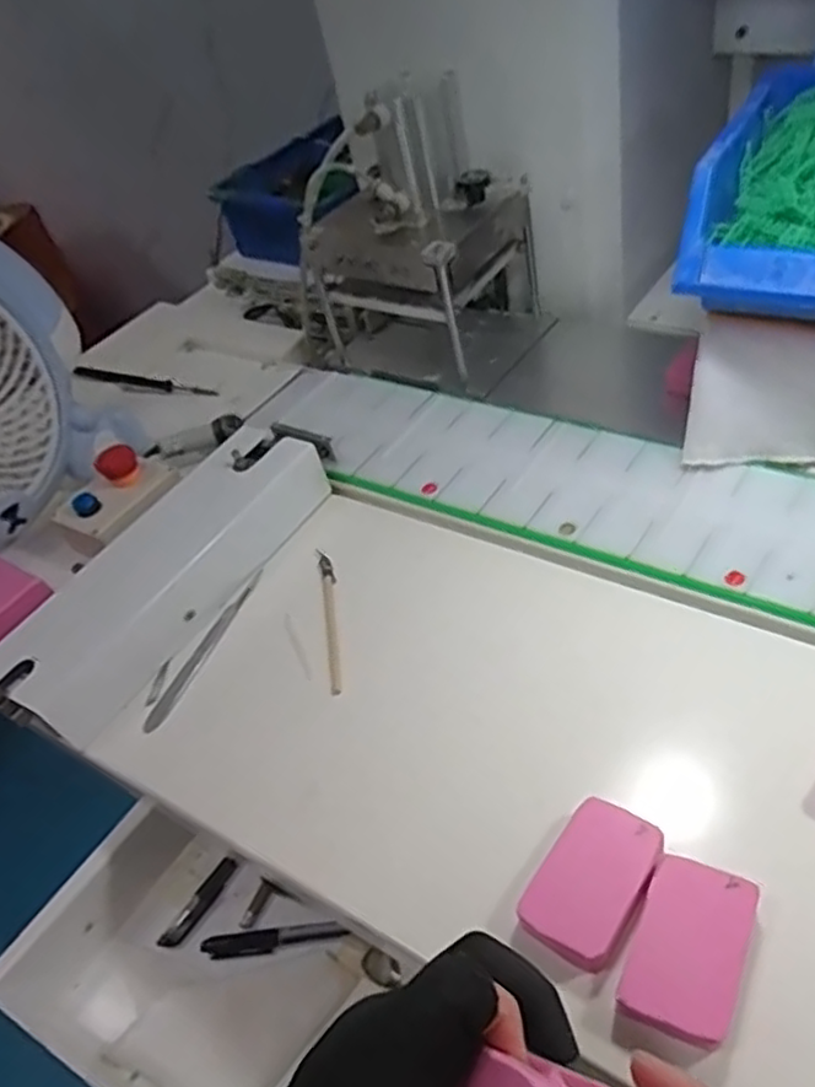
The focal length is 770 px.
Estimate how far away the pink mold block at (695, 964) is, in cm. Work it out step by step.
Opposite edges: (716, 868), (668, 1035)
True span ≈ 7.6 cm
Span in the image = √((716 − 668)² + (1035 − 868)²) = 174 px
Depth = focal length × true span ÷ span in the image = 770 × 7.6 ÷ 174 = 33.6 cm
